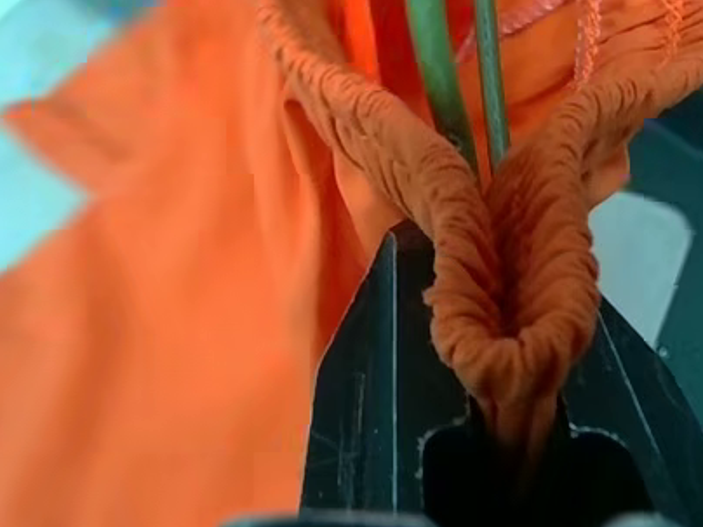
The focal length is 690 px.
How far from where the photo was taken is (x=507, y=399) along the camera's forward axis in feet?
0.203

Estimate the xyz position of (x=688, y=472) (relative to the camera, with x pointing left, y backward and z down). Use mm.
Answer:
(-29, -57, 18)

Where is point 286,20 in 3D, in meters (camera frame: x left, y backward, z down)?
(0.009, -0.092, -0.033)

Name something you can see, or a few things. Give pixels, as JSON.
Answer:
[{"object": "shorts", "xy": [195, 305]}]

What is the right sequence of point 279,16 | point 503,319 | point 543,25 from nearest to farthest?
1. point 503,319
2. point 279,16
3. point 543,25

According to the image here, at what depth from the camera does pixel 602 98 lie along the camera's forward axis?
0.074 meters

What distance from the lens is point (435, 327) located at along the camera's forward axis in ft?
0.215

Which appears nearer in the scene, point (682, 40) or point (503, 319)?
point (503, 319)

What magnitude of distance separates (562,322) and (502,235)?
0.49 inches

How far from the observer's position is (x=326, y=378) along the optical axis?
6.7cm

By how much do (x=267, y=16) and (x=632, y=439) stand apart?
0.072m

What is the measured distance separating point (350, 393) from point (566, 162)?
1.25 inches

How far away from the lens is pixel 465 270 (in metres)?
0.068

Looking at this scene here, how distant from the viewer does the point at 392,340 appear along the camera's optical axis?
6.6 cm

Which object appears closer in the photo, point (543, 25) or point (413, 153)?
point (413, 153)

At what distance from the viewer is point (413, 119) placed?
0.078 meters

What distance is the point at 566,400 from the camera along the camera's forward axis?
0.061 metres
